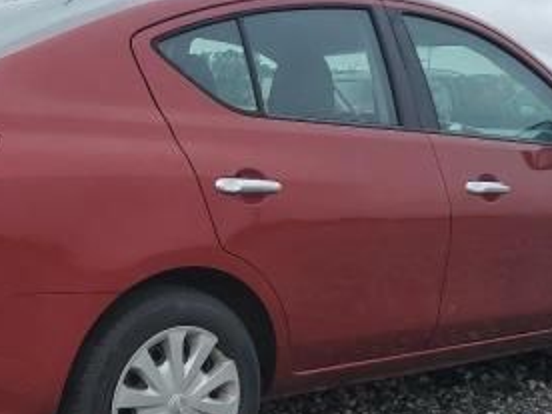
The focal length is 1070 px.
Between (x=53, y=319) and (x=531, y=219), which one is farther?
(x=531, y=219)

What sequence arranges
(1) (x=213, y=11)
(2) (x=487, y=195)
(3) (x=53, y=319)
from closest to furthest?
1. (3) (x=53, y=319)
2. (1) (x=213, y=11)
3. (2) (x=487, y=195)

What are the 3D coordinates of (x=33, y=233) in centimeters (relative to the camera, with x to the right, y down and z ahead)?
(-61, 6, 265)

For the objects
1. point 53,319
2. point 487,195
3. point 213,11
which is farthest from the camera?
point 487,195

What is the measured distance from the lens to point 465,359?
13.1 ft

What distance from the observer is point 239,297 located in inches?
127

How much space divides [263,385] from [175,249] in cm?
67

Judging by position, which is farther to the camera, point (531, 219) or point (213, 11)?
point (531, 219)

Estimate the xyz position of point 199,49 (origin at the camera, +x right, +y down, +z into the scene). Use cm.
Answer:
(-23, -47, 319)

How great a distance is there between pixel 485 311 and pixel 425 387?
0.71m

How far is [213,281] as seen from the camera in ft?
10.3

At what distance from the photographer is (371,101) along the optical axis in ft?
12.0

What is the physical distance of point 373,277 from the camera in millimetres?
3501

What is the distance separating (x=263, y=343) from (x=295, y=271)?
0.26 meters

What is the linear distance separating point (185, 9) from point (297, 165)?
22.6 inches

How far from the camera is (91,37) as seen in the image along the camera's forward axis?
297 centimetres

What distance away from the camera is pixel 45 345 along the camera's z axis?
2.71 m

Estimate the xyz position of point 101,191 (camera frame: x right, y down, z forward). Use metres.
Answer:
(-0.46, -0.04, 2.78)

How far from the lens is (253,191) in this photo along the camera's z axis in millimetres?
3123

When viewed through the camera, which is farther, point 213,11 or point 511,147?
point 511,147

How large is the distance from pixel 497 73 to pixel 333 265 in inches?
51.8

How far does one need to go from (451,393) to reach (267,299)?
1583mm

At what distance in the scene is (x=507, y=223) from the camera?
3966 millimetres
